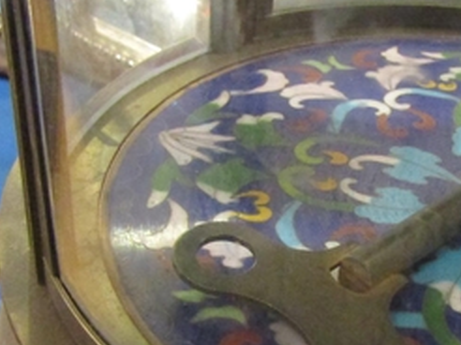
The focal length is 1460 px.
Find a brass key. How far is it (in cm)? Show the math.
Position in the image: (343, 293)
Endpoints: (178, 274), (388, 297)
Size in pixels = √((388 - 178)² + (297 - 274)²) = 211 px
True size ≈ 3.0 cm
Depth = focal length × true size / size in pixels = 1460 × 3.0 / 211 = 20.8 cm
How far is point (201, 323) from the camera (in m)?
0.204
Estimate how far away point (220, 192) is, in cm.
23.4
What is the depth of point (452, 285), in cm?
22.0
